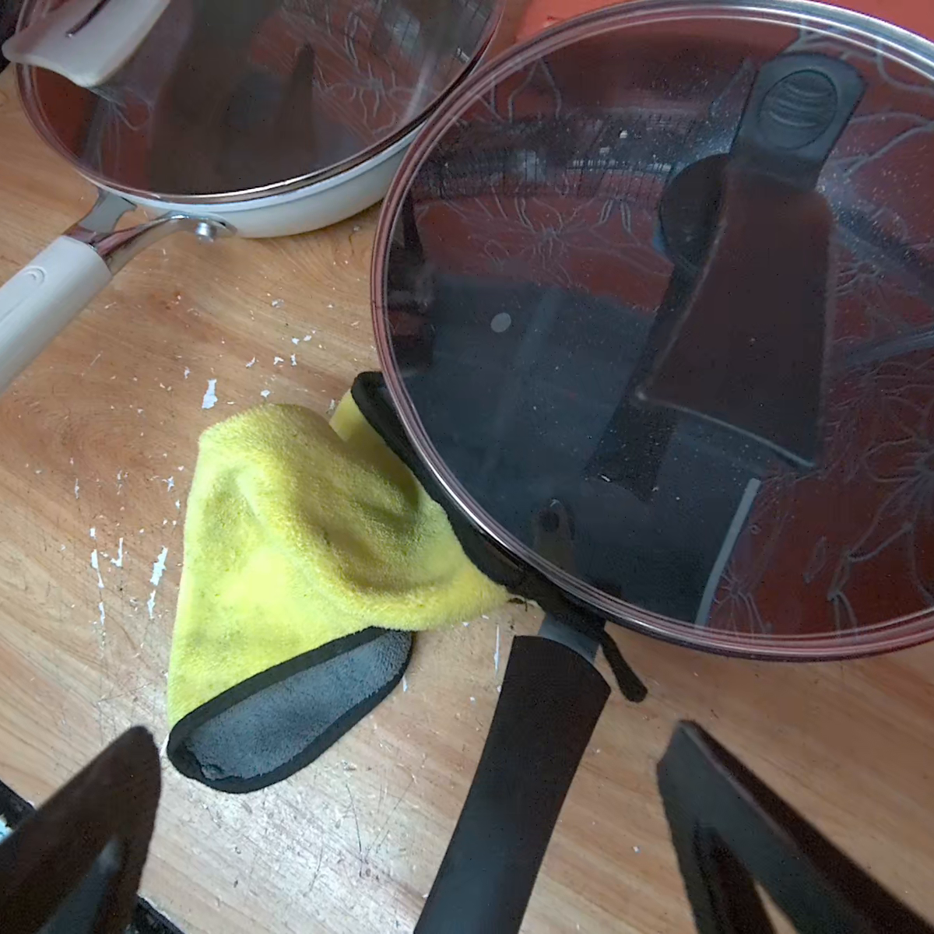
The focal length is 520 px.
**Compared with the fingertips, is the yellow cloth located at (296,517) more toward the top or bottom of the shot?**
top

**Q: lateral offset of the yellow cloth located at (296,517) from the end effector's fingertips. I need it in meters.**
0.051 m to the left

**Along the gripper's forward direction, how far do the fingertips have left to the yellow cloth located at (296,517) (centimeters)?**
12.2 cm

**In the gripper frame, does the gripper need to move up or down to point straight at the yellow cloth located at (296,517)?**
down

